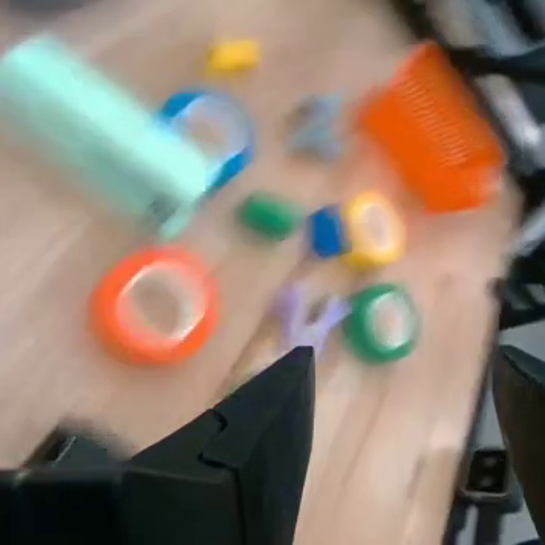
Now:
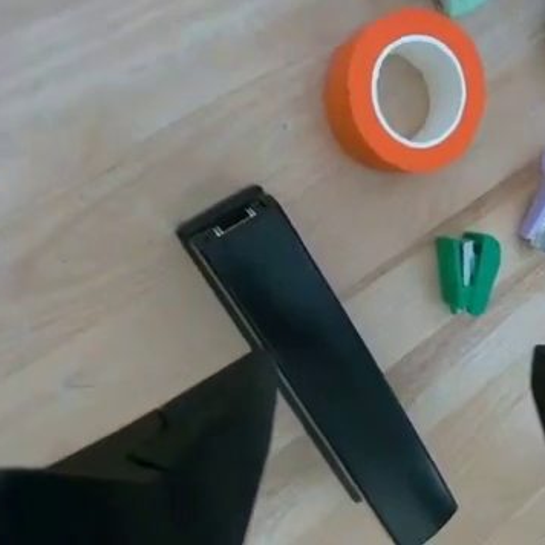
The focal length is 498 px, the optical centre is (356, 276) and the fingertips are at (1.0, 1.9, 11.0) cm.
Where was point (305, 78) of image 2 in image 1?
[71, 329]
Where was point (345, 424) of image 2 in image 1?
out of view
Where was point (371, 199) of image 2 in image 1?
[161, 390]
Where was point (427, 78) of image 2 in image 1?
[168, 289]
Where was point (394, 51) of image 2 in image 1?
[135, 284]
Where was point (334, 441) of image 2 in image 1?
out of view
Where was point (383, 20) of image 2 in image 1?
[118, 267]
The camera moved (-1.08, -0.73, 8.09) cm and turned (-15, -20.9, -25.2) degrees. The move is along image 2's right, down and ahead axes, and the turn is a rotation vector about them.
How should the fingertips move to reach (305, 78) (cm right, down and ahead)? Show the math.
In image 1: (71, 329)
Lens distortion: small
Without the rotation = (71, 329) rotated by (15, 20.9, 25.2) degrees = (300, 124)
Parallax in y = 124 - 78 = 46 px
Pixels from centre = 124 - 276 = -152 px
Depth = (focal length * move down - pixels from centre * move ahead) / parallax = (498 * (-0.73) - (-152) * 8.09) / 46 = (-363.54 - (-1229.68)) / 46 = 866.14 / 46 = 18.8 cm
Right of the camera = (x - centre x) * depth / focal length = (305 - 356) * 18.8 / 498 = -1.9 cm
Down from the camera = (y - centre y) * depth / focal length = (78 - 276) * 18.8 / 498 = -7.5 cm
From the fingertips = (right, down, depth) - fingertips = (-1.9, -7.5, 18.8) - (1.0, 1.9, 11.0) = (-2.9, -9.4, 7.8) cm
Between the fingers? no
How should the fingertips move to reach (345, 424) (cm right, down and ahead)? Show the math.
In image 1: out of view, so can't triangulate
Depth ≈ 19.5 cm
Right of the camera = (x - centre x) * depth / focal length = (345 - 356) * 19.5 / 498 = -0.4 cm
Down from the camera = (y - centre y) * depth / focal length = (424 - 276) * 19.5 / 498 = 5.8 cm
From the fingertips = (right, down, depth) - fingertips = (-0.4, 5.8, 19.5) - (1.0, 1.9, 11.0) = (-1.4, 3.9, 8.5) cm
Between the fingers? no
